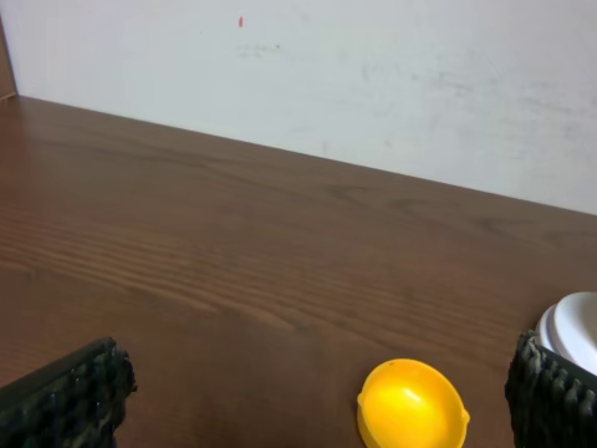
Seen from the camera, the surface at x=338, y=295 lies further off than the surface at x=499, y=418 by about 85 millimetres.
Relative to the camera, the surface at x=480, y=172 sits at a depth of 578 millimetres.
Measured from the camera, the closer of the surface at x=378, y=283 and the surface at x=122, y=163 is the surface at x=378, y=283.
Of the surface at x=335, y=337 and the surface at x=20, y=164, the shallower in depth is the surface at x=335, y=337.
